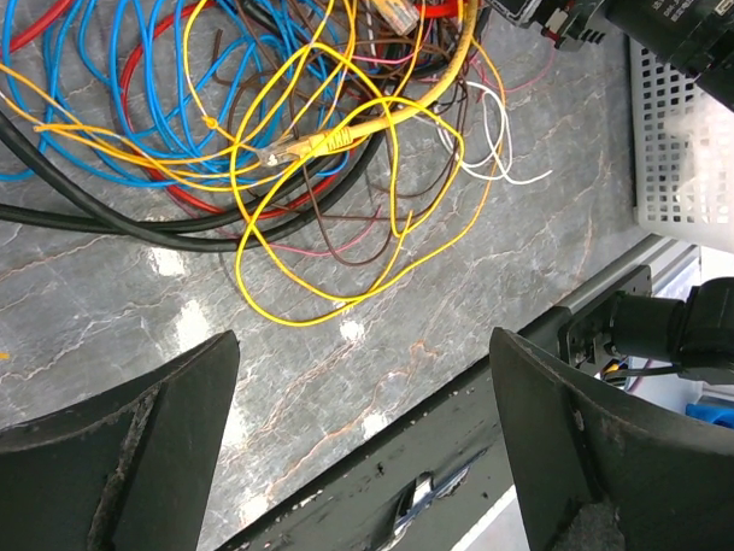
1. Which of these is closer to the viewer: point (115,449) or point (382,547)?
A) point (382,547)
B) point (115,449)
B)
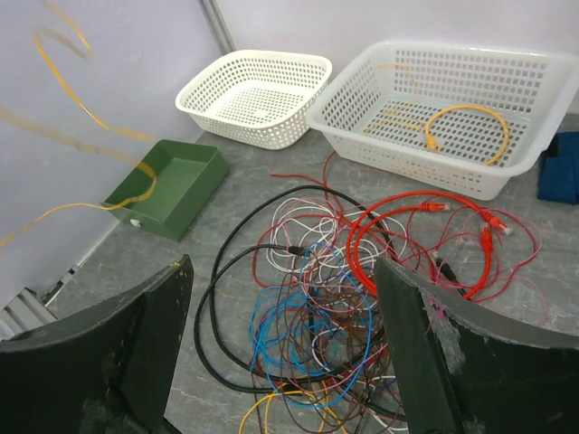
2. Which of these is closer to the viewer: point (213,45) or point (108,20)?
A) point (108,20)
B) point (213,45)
A)
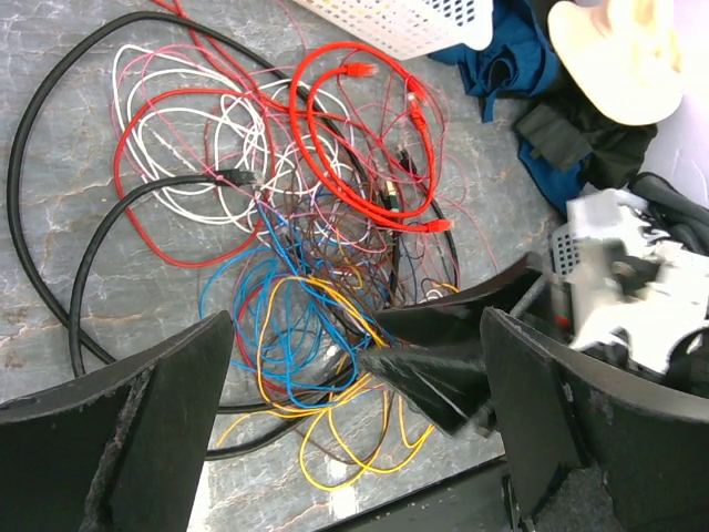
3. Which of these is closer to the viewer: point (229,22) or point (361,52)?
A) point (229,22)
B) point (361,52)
A)
